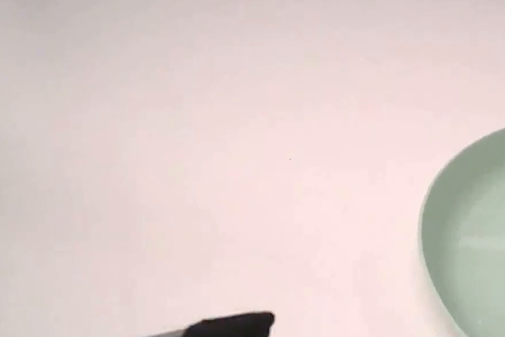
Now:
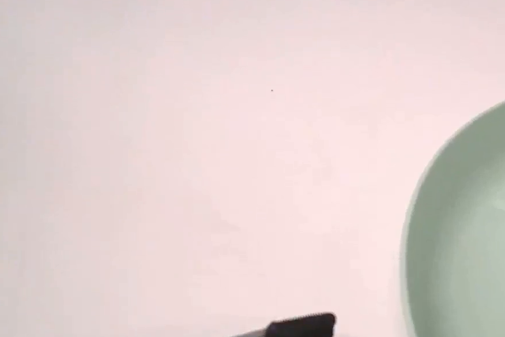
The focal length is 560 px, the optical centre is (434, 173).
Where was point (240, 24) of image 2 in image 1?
[250, 114]
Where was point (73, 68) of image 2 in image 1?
[121, 169]
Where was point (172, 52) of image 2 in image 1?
[201, 145]
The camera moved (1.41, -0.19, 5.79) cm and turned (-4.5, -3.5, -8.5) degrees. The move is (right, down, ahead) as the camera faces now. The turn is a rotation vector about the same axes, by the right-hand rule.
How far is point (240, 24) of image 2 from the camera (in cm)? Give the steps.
Match in image 1: (250, 114)
Lens distortion: small
With the camera's turn undone = (250, 114) rotated by (4.5, 3.5, 8.5) degrees = (299, 47)
Disparity in x = 299 - 240 = 59 px
Pixels from centre = 299 - 434 = -135 px
Depth = (focal length × move right - pixels from centre × move ahead) / disparity = (560 × 1.41 - (-135) × 5.79) / 59 = (789.6 - (-781.65)) / 59 = 1571.25 / 59 = 26.6 cm
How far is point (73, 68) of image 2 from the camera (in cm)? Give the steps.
Match in image 1: (121, 169)
Lens distortion: too large to triangulate
Estimated depth ≈ 22.2 cm
